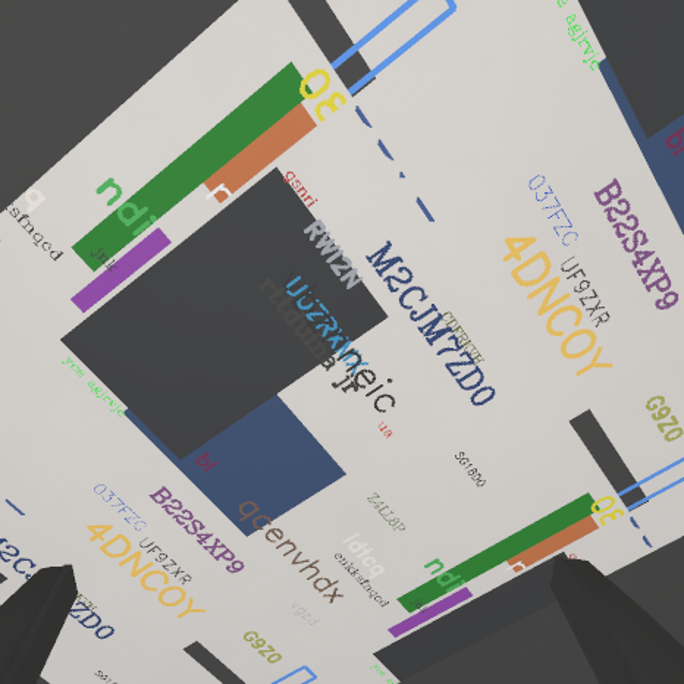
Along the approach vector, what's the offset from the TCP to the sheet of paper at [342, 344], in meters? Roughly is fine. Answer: About 0.07 meters, forward only.
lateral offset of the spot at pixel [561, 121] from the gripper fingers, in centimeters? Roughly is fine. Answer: 6 centimeters to the right.
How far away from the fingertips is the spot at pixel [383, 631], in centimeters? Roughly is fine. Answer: About 12 centimeters from the spot at pixel [383, 631].
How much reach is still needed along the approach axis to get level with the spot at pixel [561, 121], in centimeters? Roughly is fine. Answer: 7 centimeters from the fingertips.
